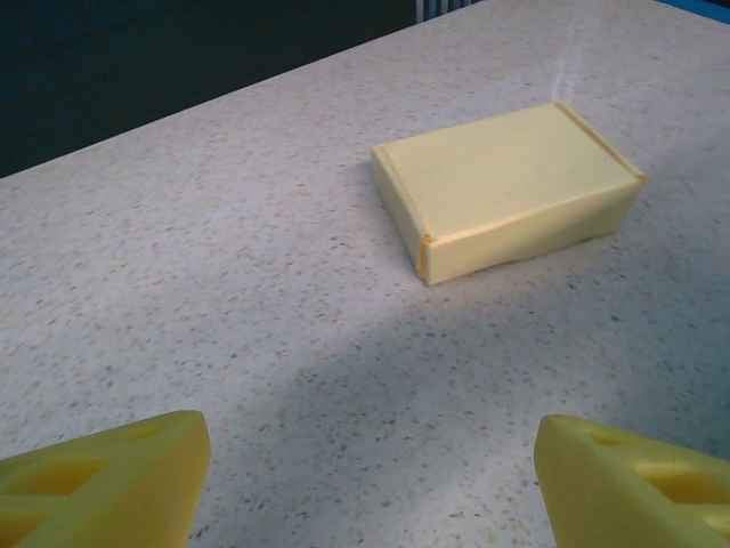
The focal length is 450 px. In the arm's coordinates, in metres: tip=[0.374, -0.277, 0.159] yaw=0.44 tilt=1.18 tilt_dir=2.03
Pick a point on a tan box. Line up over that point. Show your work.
Tan box: pixel (526, 183)
Spot straight below the gripper: below the image
Offset right in the image ≈ 0.095 m
Offset up in the image ≈ 0.197 m
Image right, in the arm's axes = (cos(yaw), sin(yaw)) = (cos(0.44), sin(0.44)) = (0.905, 0.426)
Image up, in the arm's axes = (-sin(yaw), cos(yaw)) = (-0.426, 0.905)
Move = offset right · image right + offset up · image up = 0.095 · (0.905, 0.426) + 0.197 · (-0.426, 0.905) = (0.002, 0.219) m
New position = tip + move = (0.374, -0.277) + (0.002, 0.219) = (0.376, -0.058) m
Distance to move = √(0.002² + 0.219²) = 0.219 m
Lined up before the move (within 0.02 m)? 0.219 ≥ 0.02, so no
